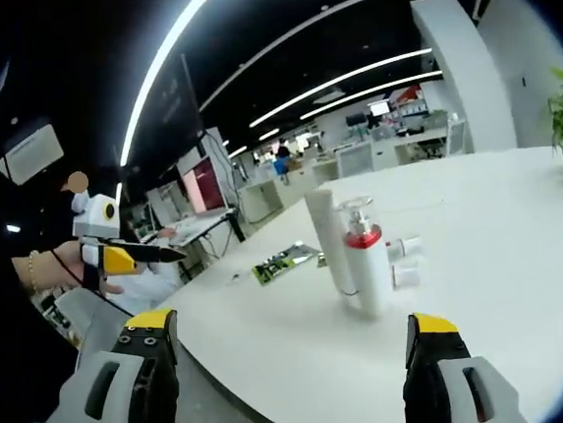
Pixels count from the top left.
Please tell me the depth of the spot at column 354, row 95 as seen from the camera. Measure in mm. Close to 4972 mm.
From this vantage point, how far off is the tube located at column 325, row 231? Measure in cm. The depth is 26 cm.
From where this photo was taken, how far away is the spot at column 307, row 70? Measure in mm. That's 3636 mm.
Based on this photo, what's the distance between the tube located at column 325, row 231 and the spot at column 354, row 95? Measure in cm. About 609 cm, straight-line.
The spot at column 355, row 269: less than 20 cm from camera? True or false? false
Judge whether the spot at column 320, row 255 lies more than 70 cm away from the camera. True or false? false
